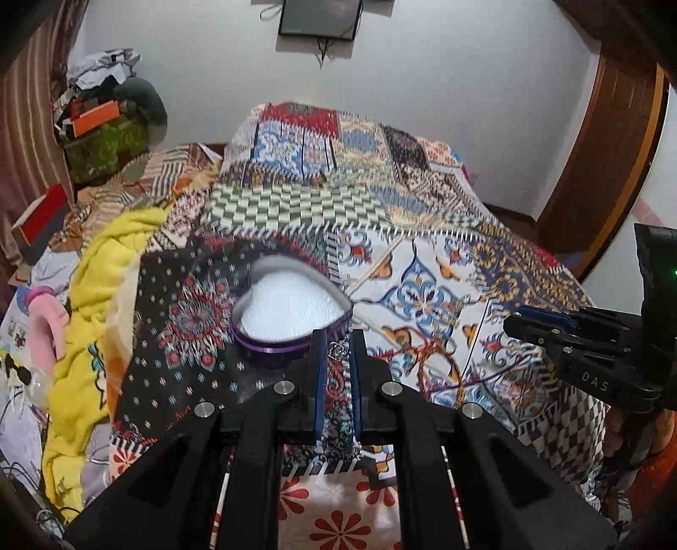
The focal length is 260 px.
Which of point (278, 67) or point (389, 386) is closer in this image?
point (389, 386)

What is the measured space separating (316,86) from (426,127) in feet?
2.363

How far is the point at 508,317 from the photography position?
174 millimetres

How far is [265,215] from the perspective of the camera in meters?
0.324

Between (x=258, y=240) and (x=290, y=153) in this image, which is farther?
(x=290, y=153)

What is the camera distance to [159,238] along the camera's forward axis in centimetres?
27.9

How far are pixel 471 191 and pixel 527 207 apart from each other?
1.758 m

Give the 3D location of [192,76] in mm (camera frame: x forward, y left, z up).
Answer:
(1000, 851, 1136)

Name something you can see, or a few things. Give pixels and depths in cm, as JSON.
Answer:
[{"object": "heart tin", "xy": [271, 346], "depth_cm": 17.7}]

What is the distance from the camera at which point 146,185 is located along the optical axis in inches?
27.65

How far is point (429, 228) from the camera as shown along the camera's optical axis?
35.3cm

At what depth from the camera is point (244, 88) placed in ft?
3.726

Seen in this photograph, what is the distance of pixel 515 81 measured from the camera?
3.513ft

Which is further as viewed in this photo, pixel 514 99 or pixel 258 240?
pixel 514 99

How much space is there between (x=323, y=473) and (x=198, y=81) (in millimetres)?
1732

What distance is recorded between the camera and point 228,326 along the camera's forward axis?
0.688 feet

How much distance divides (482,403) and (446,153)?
2.772 feet

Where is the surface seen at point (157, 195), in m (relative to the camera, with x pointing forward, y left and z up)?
(0.684, 0.606, 0.259)
